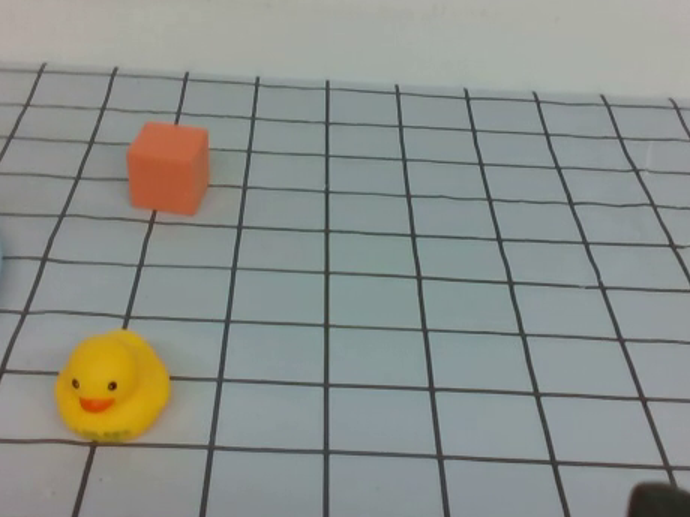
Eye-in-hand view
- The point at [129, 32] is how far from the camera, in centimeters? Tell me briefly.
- Depth: 62.8 cm.
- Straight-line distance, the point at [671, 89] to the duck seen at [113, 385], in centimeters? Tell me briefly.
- ~48.2 cm
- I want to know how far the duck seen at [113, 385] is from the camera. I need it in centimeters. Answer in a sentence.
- I'd say 36.1 cm.
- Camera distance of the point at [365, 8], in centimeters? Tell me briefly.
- 62.4 cm from the camera.
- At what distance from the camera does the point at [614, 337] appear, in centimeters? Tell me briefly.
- 46.1 cm.
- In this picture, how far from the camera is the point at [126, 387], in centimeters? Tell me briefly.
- 36.1 cm, roughly.
